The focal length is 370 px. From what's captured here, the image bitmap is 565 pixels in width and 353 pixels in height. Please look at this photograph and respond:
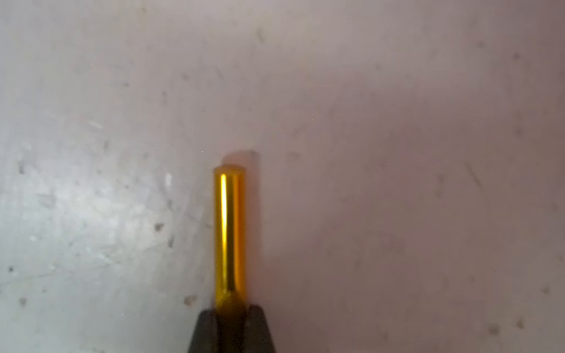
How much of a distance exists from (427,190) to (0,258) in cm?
11.3

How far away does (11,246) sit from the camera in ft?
0.315

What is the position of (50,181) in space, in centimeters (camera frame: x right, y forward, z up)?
(-6.0, 9.1, -0.1)

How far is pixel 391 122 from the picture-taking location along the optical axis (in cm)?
9.0

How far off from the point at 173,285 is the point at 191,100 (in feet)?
0.155

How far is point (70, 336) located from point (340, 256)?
0.255 feet

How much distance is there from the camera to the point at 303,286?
10.2 centimetres

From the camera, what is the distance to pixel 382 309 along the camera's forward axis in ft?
0.343

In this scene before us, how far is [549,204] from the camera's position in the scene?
0.097 m

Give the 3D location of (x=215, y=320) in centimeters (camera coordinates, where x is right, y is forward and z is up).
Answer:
(-1.8, 9.9, -3.3)

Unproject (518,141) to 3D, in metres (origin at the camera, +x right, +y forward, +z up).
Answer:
(0.053, 0.093, 0.008)

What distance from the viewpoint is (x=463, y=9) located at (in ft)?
0.273

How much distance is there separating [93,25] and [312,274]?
0.079 meters

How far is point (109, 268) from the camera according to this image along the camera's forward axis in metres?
0.099

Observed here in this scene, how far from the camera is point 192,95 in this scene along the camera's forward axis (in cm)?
8.6

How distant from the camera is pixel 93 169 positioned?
0.091 meters

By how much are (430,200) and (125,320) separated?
0.085m

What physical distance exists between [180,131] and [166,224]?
0.077 feet
